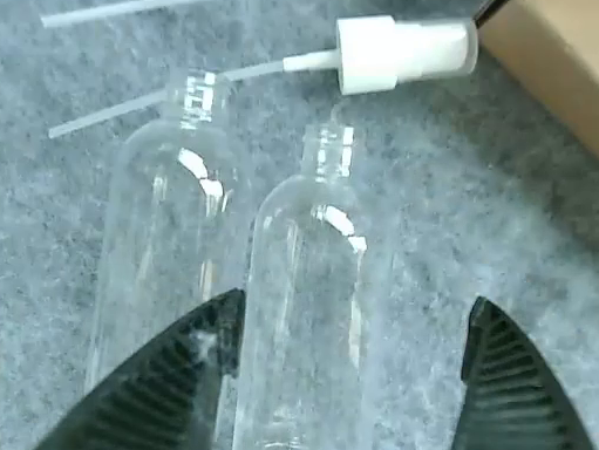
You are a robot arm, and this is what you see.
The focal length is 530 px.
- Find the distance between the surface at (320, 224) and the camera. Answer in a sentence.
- In camera coordinates, the surface at (320, 224) has a depth of 17.5cm.
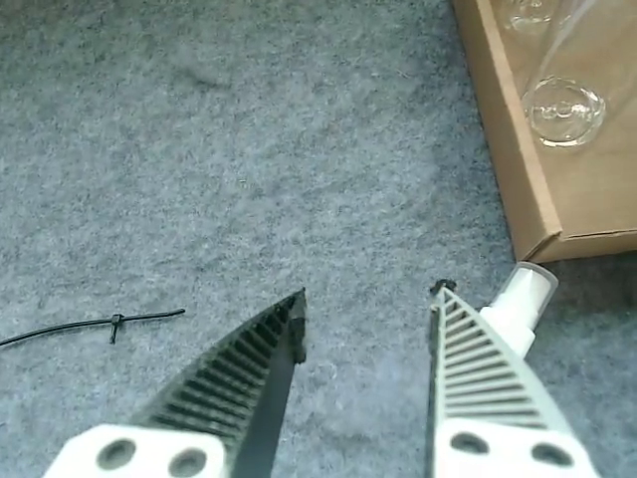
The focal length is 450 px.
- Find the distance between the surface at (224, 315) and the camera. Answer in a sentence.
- In camera coordinates, the surface at (224, 315) has a depth of 21.0cm.
